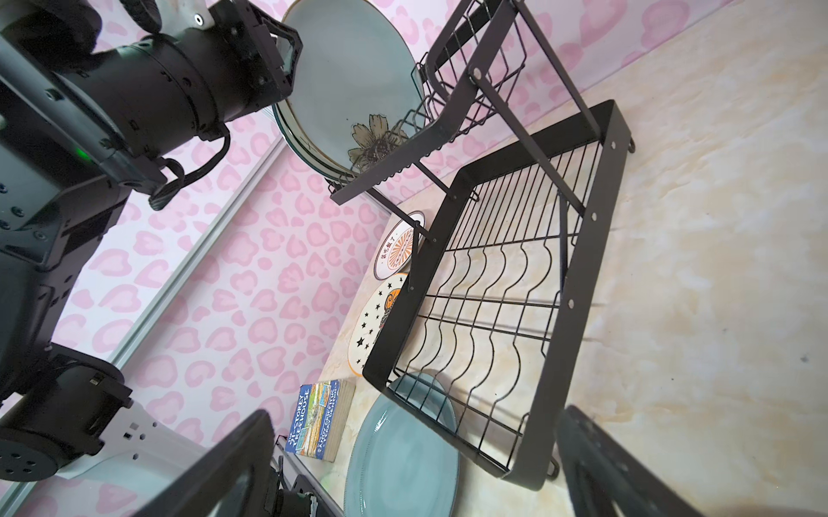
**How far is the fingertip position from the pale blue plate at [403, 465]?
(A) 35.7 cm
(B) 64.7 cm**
A

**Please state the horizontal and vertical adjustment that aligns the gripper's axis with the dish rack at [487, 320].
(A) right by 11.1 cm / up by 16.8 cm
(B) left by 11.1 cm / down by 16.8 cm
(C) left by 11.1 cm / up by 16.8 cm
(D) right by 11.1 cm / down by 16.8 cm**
D

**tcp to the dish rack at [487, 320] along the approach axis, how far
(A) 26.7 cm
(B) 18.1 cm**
A

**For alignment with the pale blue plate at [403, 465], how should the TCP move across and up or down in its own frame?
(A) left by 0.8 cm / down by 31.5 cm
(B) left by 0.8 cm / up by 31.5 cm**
A

